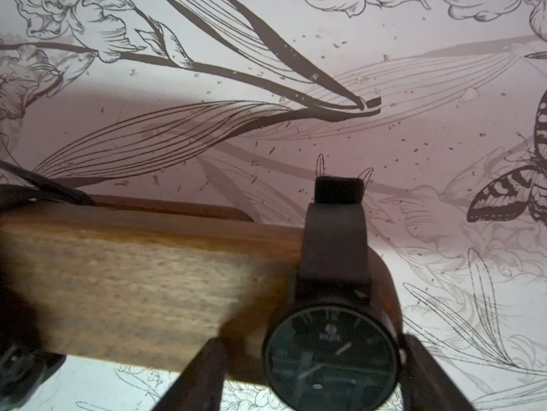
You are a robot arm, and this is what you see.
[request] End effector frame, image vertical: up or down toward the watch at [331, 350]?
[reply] Up.
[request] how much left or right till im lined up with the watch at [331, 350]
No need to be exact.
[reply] Right: 5 mm.
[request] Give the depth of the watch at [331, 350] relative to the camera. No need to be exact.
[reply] Approx. 75 mm.
